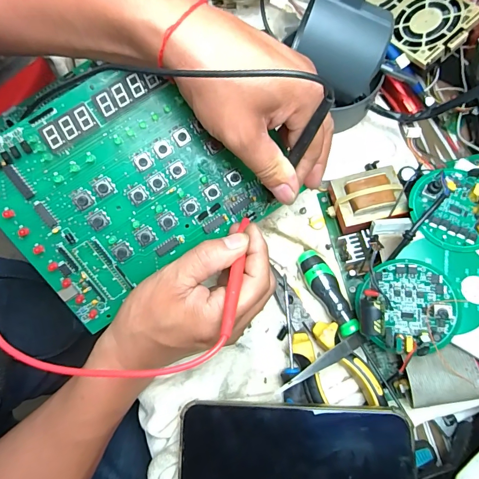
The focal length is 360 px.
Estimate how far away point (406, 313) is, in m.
0.259
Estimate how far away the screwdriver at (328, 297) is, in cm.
30.7
